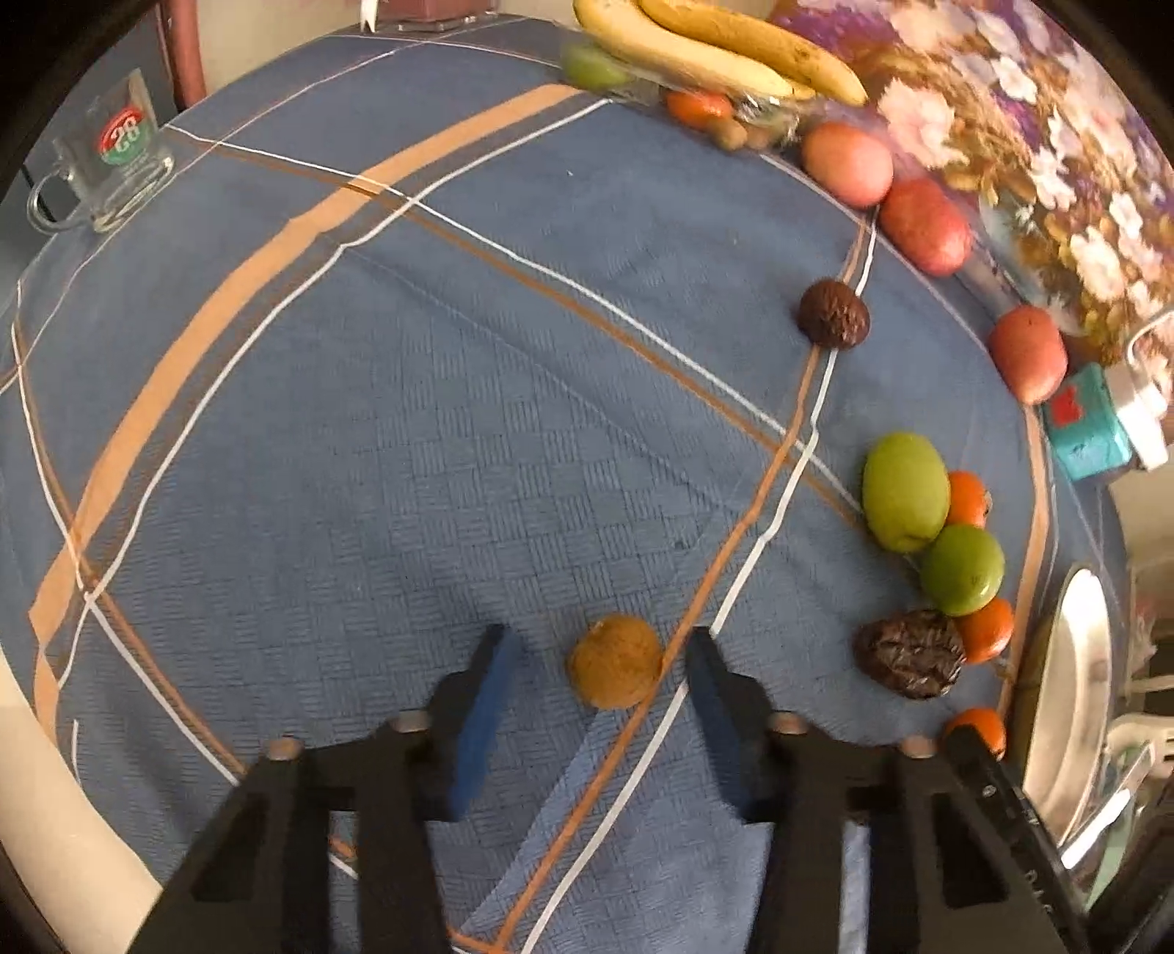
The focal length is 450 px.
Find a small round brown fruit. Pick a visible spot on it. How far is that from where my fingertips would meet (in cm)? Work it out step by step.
Where the fingertips would meet: pixel (593, 632), depth ≈ 13.1 cm
Small round brown fruit: pixel (613, 667), depth ≈ 10.8 cm
Forward = object depth - fingertip depth = 10.8 - 13.1 = -2.3 cm
Right of the fingertips ≈ 0.5 cm
Down from the fingertips ≈ 0.3 cm
Straight-line distance = sqrt(forward^2 + right^2 + down^2) = sqrt((-2.3)^2 + 0.5^2 + 0.3^2) = 2.4 cm
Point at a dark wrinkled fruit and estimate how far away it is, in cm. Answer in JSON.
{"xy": [915, 654], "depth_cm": 12.6}
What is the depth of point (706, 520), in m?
0.142
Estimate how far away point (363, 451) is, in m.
0.124
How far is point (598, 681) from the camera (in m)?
0.108
